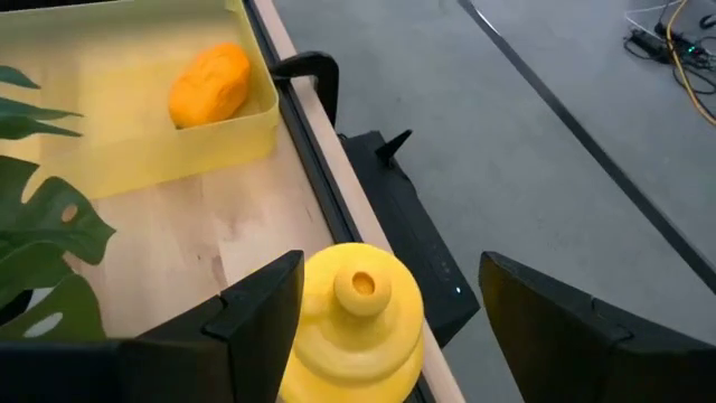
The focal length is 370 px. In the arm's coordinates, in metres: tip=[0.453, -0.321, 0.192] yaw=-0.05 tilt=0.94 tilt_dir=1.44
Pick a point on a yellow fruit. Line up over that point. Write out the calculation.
Yellow fruit: pixel (209, 90)
Where the gripper would land: (392, 266)
Error right in the image ≈ -0.136 m
Error up in the image ≈ 0.230 m
Image right, in the arm's axes = (cos(yaw), sin(yaw)) = (cos(-0.05), sin(-0.05)) = (0.999, -0.050)
Image up, in the arm's axes = (-sin(yaw), cos(yaw)) = (0.050, 0.999)
Move = error right × image right + error up × image up = -0.136 × (0.999, -0.050) + 0.230 × (0.050, 0.999) = (-0.124, 0.237) m
Goal = tip + move = (0.453, -0.321) + (-0.124, 0.237) = (0.329, -0.084) m
Length of the move = √((-0.124)² + 0.237²) = 0.267 m
Lined up before the move (within 0.02 m)? 0.267 ≥ 0.02, so no
